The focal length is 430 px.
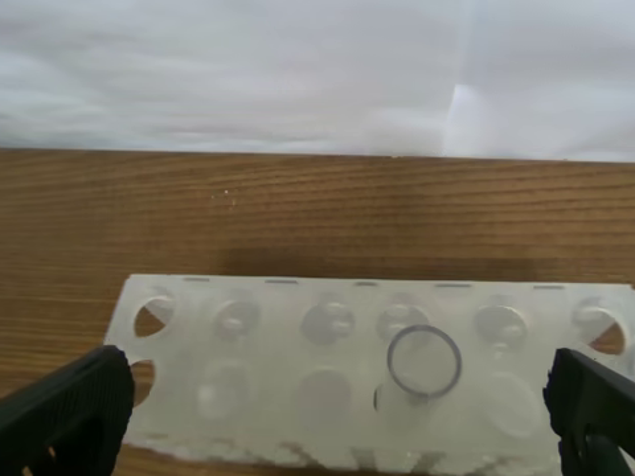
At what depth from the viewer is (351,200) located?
0.285m

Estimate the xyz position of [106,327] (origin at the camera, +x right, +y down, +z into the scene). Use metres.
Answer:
(-0.123, 0.052, 0.258)

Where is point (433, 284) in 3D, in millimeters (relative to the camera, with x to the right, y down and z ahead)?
(39, 16, 142)

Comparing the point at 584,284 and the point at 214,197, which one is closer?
the point at 584,284

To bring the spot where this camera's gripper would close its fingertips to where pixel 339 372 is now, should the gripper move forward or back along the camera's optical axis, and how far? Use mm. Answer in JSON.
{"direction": "forward", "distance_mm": 36}

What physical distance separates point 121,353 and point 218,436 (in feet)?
0.167

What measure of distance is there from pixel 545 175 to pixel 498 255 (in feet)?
0.239

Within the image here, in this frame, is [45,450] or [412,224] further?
[412,224]

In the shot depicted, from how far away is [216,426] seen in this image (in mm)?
134

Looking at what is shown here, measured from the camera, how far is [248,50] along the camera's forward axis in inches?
9.82

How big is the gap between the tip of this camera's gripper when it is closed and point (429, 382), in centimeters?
4.4

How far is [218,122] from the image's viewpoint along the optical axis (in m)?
0.303

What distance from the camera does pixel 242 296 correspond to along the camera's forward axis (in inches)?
5.93

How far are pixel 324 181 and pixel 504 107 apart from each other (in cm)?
12.2

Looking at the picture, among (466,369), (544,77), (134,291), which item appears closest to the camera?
(466,369)

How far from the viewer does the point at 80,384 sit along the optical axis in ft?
0.276

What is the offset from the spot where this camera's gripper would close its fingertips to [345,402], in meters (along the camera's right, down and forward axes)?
(0.004, 0.019, 0.032)

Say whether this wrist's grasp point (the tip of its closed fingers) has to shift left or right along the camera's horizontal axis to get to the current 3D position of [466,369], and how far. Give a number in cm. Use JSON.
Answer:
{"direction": "right", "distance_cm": 4.0}

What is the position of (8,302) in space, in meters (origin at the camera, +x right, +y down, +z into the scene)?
(-0.192, 0.040, 0.277)

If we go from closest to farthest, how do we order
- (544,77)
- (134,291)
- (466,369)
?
(466,369)
(134,291)
(544,77)

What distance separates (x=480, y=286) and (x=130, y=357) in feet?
0.390

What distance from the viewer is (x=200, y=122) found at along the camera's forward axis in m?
0.306

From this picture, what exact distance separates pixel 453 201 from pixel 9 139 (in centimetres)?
34.4

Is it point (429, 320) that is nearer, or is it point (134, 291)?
point (429, 320)

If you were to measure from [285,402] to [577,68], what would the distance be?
0.744ft

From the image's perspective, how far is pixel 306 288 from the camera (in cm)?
14.8

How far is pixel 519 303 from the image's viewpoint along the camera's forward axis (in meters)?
0.136
